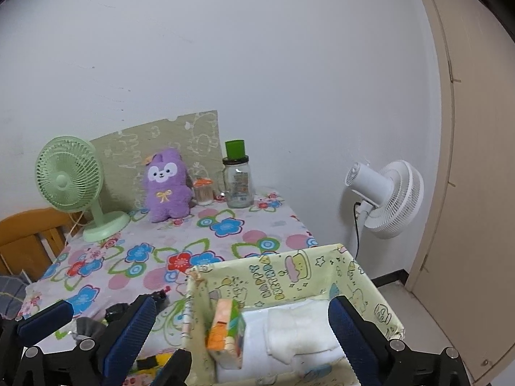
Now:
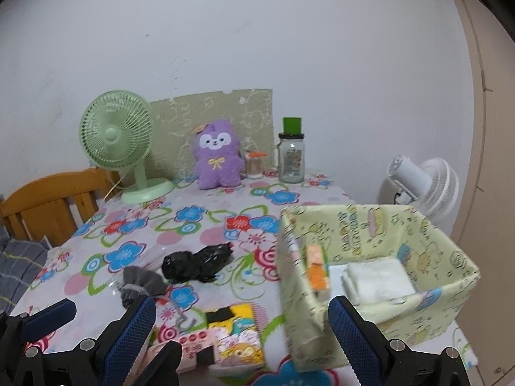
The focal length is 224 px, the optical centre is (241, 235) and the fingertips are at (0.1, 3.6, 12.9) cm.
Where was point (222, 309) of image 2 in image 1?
[149, 358]
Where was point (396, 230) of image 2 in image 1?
[324, 271]
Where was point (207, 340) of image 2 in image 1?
[136, 385]
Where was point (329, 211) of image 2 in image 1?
[239, 265]
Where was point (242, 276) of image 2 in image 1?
[174, 321]
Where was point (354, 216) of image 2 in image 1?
[269, 266]
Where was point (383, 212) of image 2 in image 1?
[304, 257]
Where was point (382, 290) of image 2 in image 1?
[295, 342]
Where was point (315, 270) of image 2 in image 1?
[218, 330]
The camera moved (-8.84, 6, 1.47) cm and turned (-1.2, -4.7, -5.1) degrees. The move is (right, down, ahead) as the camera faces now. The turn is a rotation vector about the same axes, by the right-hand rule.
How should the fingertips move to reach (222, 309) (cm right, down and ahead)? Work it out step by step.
Same point in image 1: (149, 358)
Lens distortion: too large to triangulate
Depth by eye: about 23.1 cm
Right of the camera: about -2.1 cm
Down from the camera: about 8.0 cm
Offset = (right, down, depth) - fingertips = (-2.1, 8.0, 23.1) - (0.1, 3.6, 12.9) = (-2.2, 4.4, 10.2) cm
If I closed now, would that point be between the fingertips? no
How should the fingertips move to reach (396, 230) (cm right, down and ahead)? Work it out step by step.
Same point in image 1: (324, 271)
Lens distortion: too large to triangulate
Depth by eye: about 25.6 cm
Right of the camera: about 21.5 cm
Down from the camera: about -0.8 cm
Offset = (right, down, depth) - fingertips = (21.5, -0.8, 25.6) - (0.1, 3.6, 12.9) = (21.4, -4.4, 12.7) cm
If I closed now, would that point be between the fingertips? no
